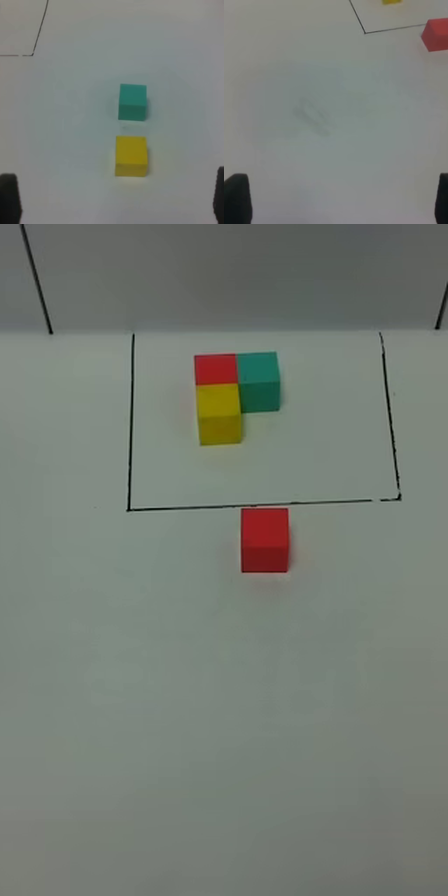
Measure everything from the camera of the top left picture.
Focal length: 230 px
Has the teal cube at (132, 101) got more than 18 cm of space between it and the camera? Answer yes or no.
yes

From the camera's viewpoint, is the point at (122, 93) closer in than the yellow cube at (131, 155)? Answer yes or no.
no

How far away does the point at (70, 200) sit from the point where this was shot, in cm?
34.2 cm

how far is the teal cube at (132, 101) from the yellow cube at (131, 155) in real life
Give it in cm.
9.6 cm

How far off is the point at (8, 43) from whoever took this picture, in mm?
545 mm

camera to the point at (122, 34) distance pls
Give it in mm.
566 mm

